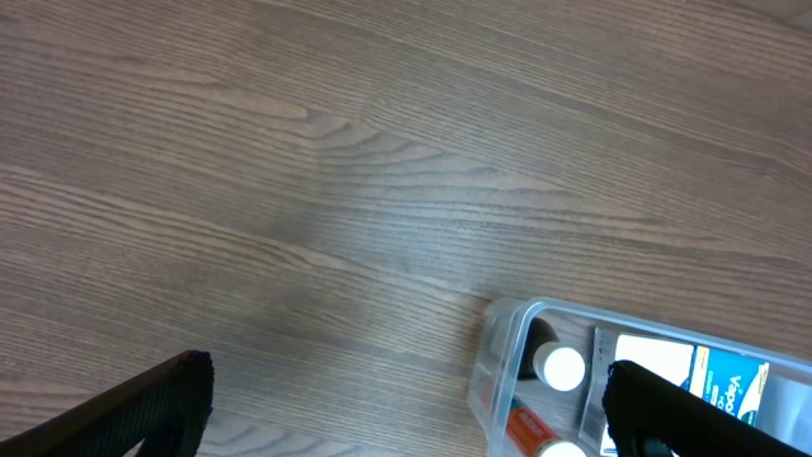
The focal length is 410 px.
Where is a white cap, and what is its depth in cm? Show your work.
Position in the image: (560, 366)
Edges: (537, 351), (580, 380)
Apparent size = √((580 - 537)² + (380 - 351)²) = 52 px
True size ≈ 3.4 cm
Depth = focal length · true size / apparent size = 410 · 3.4 / 52 = 26.8 cm
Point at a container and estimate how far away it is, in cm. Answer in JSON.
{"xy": [576, 420], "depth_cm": 40.5}
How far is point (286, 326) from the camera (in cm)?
36.5
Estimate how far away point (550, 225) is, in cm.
40.7
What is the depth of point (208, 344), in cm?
35.4
